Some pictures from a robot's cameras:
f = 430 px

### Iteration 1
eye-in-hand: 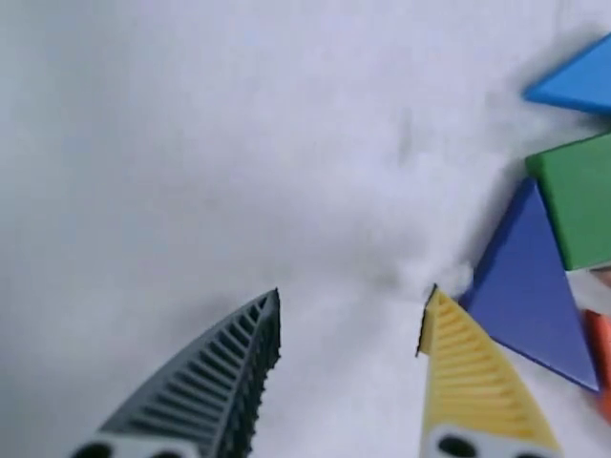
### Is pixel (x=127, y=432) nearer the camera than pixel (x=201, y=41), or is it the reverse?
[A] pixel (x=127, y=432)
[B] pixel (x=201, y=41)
[A] pixel (x=127, y=432)

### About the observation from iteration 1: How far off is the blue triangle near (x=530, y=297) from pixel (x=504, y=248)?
16 mm.


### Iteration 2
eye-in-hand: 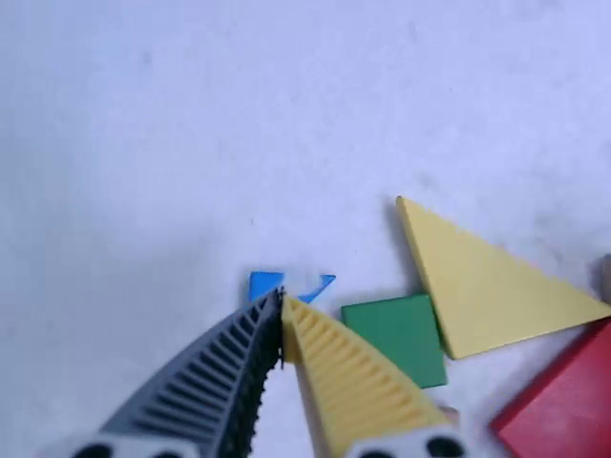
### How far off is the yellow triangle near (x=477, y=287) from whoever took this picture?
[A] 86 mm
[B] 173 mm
[B] 173 mm


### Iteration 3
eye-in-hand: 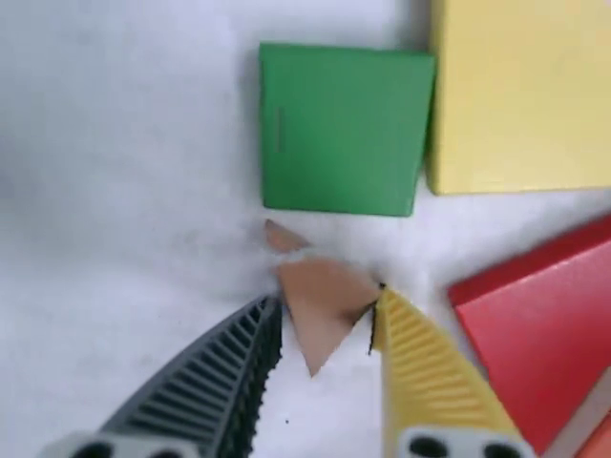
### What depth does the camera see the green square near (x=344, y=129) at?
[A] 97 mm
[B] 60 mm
[A] 97 mm

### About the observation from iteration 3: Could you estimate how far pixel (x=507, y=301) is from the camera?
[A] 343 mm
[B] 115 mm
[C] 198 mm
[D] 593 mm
[B] 115 mm

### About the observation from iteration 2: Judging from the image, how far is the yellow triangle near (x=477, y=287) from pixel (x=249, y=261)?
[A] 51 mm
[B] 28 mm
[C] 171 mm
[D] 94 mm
[D] 94 mm

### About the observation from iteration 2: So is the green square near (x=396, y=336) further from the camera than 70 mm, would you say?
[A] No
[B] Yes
[B] Yes

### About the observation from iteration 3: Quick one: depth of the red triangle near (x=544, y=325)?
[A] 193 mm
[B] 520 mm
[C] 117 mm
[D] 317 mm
[C] 117 mm

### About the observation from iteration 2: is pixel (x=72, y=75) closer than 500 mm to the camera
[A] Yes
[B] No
[A] Yes

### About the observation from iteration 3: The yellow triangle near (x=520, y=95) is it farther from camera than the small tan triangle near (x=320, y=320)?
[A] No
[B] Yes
[A] No

